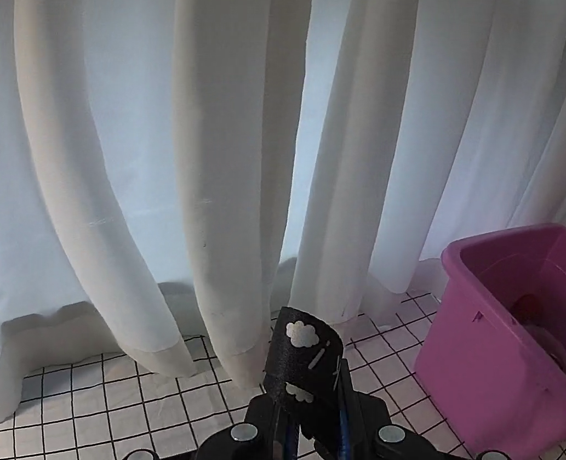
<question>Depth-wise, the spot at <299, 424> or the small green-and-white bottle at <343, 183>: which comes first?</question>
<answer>Small green-and-white bottle not found.</answer>
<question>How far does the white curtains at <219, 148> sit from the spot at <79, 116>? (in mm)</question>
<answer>97mm.</answer>
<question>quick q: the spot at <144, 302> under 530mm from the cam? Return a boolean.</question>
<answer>True</answer>
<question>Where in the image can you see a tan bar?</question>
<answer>No tan bar visible.</answer>
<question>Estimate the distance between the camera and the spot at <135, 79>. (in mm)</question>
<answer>258mm.</answer>
